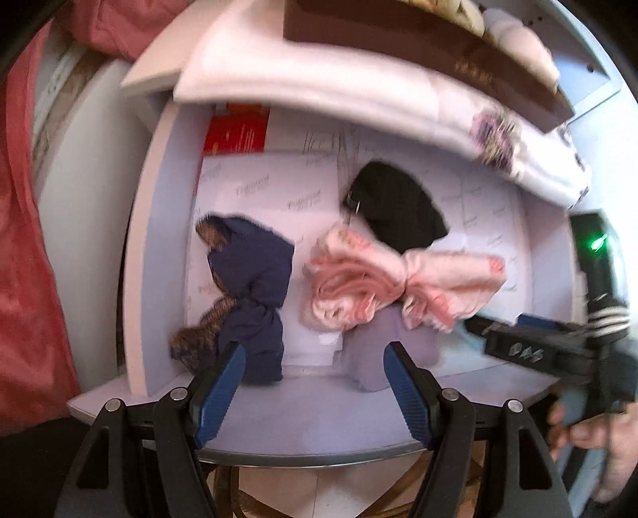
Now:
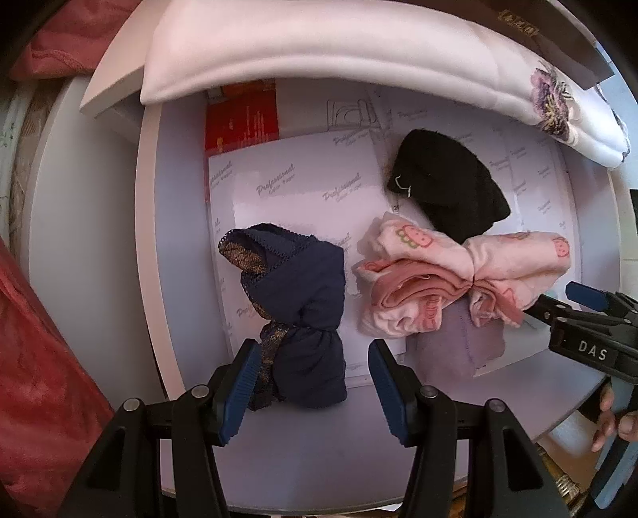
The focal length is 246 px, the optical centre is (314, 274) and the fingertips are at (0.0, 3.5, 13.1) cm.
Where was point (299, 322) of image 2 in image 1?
[247, 295]
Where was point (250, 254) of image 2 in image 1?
[219, 234]
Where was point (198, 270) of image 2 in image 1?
[174, 247]
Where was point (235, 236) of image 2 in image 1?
[211, 219]
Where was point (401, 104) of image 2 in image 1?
[368, 141]
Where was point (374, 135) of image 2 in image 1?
[340, 162]
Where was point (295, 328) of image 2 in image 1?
[243, 300]
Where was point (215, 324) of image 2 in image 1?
[178, 297]
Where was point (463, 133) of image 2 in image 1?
[421, 170]
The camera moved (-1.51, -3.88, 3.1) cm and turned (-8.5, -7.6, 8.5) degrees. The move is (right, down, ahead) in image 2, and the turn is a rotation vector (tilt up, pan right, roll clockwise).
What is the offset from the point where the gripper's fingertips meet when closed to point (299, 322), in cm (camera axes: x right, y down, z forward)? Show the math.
Match in image 1: (247, 295)
Lens distortion: small
Corrected for the turn = (247, 295) rotated by (8.5, 7.6, -8.5) degrees = (282, 265)
Disparity in y = 265 - 322 = -57 px
Pixels from centre = 265 - 274 = -9 px
Depth = (focal length * move down - pixels from centre * move ahead) / disparity = (246 * (-3.88) - (-9) * 3.1) / (-57) = (-954.48 - (-27.9)) / (-57) = -926.58 / (-57) = 16.3 cm
Right of the camera = (x - centre x) * depth / focal length = (299 - 314) * 16.3 / 246 = -1.0 cm
Down from the camera = (y - centre y) * depth / focal length = (322 - 274) * 16.3 / 246 = 3.2 cm
From the fingertips = (right, down, depth) - fingertips = (-1.0, 3.2, 16.3) - (0.0, 3.5, 13.1) = (-1.0, -0.3, 3.2) cm
Between the fingers? no
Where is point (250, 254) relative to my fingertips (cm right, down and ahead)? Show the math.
Match in image 1: (219, 234)
Lens distortion: small
Corrected for the turn = (219, 234) rotated by (8.5, 7.6, -8.5) degrees = (245, 210)
Disparity in y = 210 - 254 = -44 px
Pixels from centre = 210 - 274 = -64 px
Depth = (focal length * move down - pixels from centre * move ahead) / disparity = (246 * (-3.88) - (-64) * 3.1) / (-44) = (-954.48 - (-198.4)) / (-44) = -756.08 / (-44) = 17.2 cm
Right of the camera ~ -4.6 cm
Down from the camera ~ -1.5 cm
From the fingertips = (right, down, depth) - fingertips = (-4.6, -1.5, 17.2) - (0.0, 3.5, 13.1) = (-4.6, -5.0, 4.1) cm
Between the fingers? no
